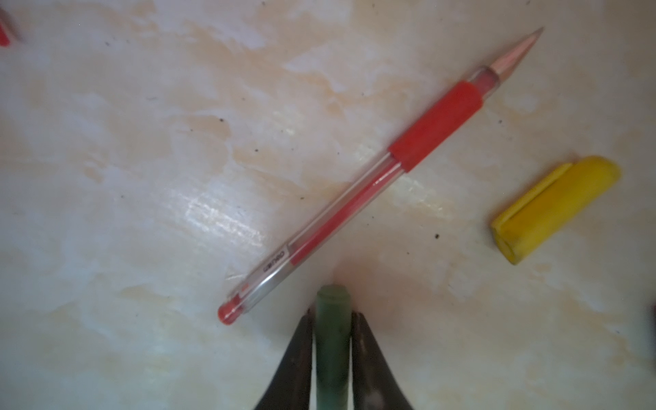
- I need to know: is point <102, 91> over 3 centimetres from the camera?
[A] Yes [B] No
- A
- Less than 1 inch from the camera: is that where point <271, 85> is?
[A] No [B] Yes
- A
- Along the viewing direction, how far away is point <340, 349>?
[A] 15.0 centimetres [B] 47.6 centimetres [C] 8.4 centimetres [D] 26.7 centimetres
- C
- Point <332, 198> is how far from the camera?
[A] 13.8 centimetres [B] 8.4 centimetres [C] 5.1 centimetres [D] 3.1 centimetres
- B
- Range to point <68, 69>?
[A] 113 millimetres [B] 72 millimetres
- B
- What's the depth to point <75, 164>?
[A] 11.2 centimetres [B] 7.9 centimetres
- B
